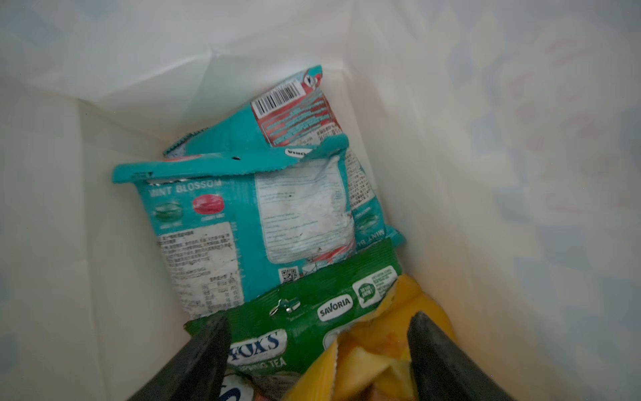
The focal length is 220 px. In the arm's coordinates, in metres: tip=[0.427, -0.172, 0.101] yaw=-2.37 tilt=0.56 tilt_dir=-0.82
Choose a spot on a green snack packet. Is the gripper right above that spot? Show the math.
Green snack packet: pixel (298, 322)
Spot straight below the gripper: (314, 297)
Gap right in the image: about -0.010 m
Gap up in the image: about -0.013 m
Image right, in the arm's axes = (cos(yaw), sin(yaw)) = (cos(-2.37), sin(-2.37)) = (-0.717, -0.697)
Image up, in the arm's axes = (-sin(yaw), cos(yaw)) = (0.697, -0.717)
Move = gap right * image right + gap up * image up = -0.010 * (-0.717, -0.697) + (-0.013) * (0.697, -0.717) = (-0.002, 0.016) m
Target = tip + move = (0.427, -0.172) + (-0.002, 0.016) = (0.425, -0.156) m
Distance to move = sqrt((-0.002)^2 + 0.016^2) = 0.016 m
Lined up (within 0.02 m)? 0.016 < 0.02, so yes
